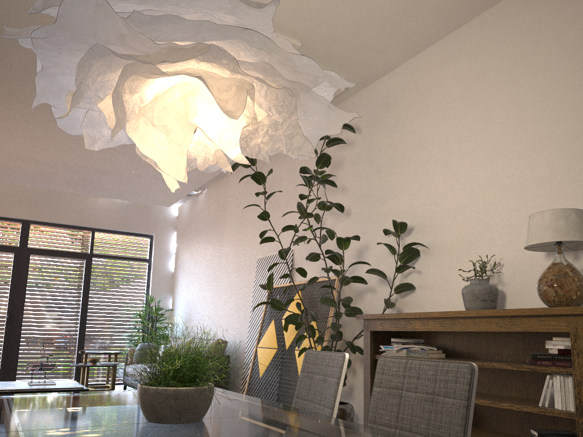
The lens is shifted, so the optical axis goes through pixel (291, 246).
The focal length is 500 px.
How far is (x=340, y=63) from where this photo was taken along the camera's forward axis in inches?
189

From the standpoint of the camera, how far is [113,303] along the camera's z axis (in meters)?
9.64

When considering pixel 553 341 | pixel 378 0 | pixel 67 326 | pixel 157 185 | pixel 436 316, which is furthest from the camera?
pixel 67 326

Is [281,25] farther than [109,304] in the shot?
No

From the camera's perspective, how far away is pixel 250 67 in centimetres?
157

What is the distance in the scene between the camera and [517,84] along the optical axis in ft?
12.0

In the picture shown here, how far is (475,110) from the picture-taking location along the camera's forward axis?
3969 millimetres

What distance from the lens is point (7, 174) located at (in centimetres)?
810

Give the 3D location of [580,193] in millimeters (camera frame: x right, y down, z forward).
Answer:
(1819, -330, 3173)

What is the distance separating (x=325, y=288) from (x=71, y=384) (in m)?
3.54

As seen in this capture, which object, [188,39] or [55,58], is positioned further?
[55,58]

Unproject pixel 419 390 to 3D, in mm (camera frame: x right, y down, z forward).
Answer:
(411, 461, 1614)

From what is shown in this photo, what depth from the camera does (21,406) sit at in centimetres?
177

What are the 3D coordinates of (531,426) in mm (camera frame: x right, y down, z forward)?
(1543, 1160, 3242)

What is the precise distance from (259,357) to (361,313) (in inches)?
84.7

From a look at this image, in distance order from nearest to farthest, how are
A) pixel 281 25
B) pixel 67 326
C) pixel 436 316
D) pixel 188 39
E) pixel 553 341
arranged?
1. pixel 188 39
2. pixel 553 341
3. pixel 436 316
4. pixel 281 25
5. pixel 67 326

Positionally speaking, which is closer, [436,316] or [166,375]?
[166,375]

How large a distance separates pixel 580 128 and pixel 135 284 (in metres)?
8.43

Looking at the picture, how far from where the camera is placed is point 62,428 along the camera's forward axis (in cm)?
139

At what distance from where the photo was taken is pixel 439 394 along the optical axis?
1.54 m

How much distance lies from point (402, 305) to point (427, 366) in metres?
2.86

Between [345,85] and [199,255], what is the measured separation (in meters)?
7.62

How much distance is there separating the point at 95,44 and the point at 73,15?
11 centimetres
